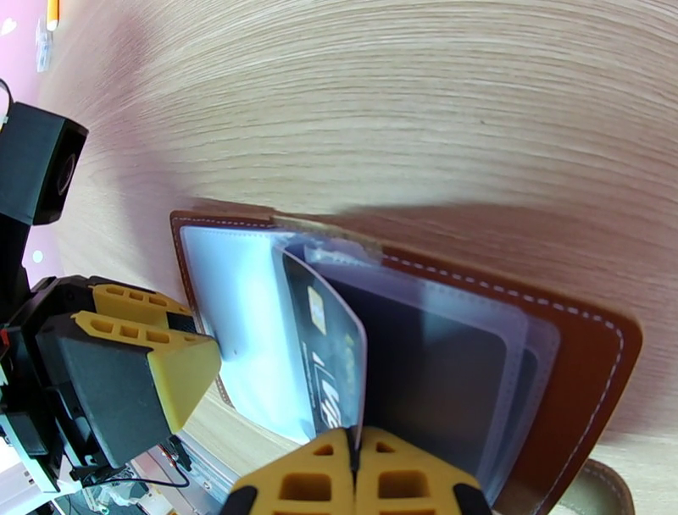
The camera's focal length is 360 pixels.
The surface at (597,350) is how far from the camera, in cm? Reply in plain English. Maybe 6.5 centimeters.
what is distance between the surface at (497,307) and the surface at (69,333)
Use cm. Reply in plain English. Around 12.9 centimeters.
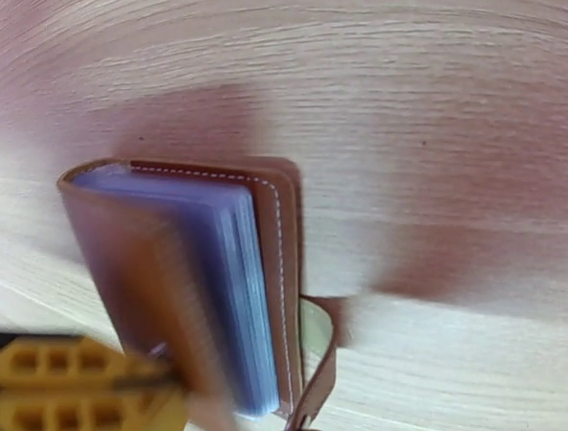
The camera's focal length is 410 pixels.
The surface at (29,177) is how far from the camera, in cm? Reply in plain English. Maybe 16.3 centimeters.
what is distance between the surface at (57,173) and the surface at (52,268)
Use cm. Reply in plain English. Around 6.8 centimeters.
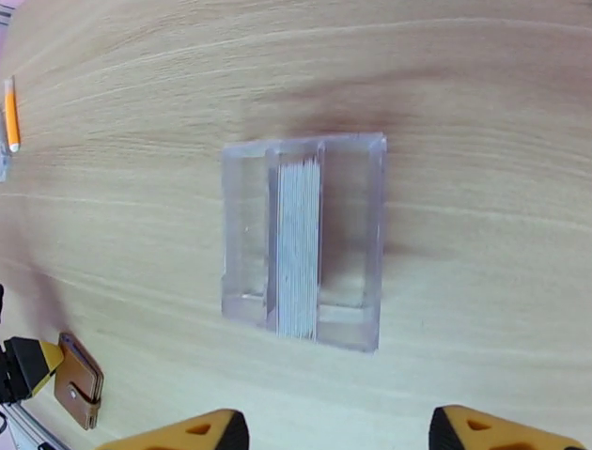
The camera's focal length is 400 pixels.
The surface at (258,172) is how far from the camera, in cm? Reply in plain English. Maybe 27.1 centimeters.
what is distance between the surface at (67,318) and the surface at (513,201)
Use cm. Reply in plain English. Around 44.7 centimeters.
